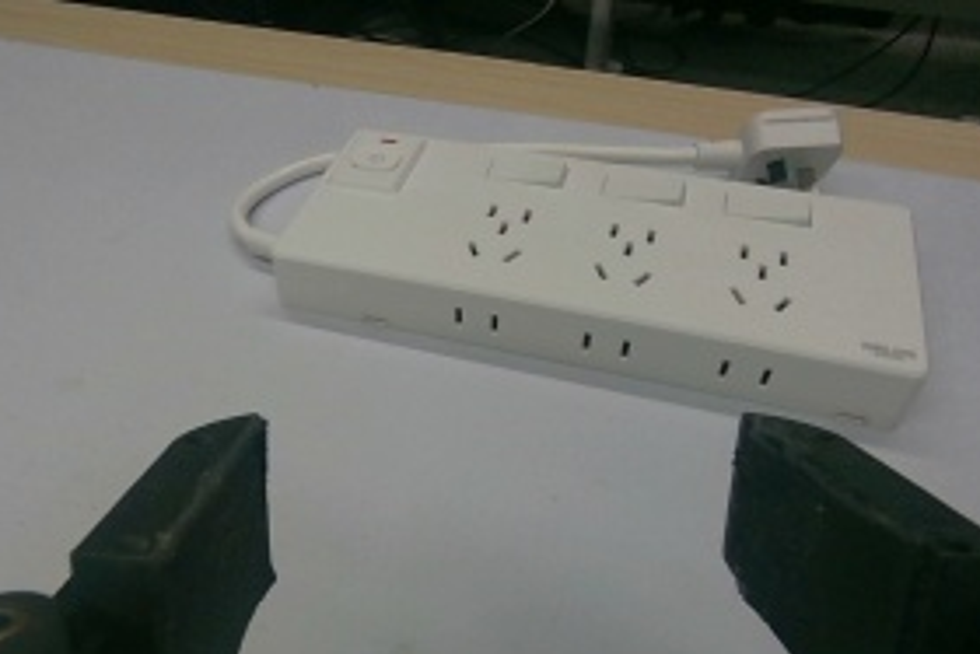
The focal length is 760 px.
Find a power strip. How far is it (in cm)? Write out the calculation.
Location: (722, 288)
Edge pixels: (308, 201), (922, 324)
Size in pixels = √((922 − 308)² + (324 − 201)²) = 626 px
True size ≈ 20.9 cm
Depth = focal length × true size / size in pixels = 760 × 20.9 / 626 = 25.4 cm
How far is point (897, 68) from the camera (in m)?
1.546
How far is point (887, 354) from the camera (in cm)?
22.2
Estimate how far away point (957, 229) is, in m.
0.298
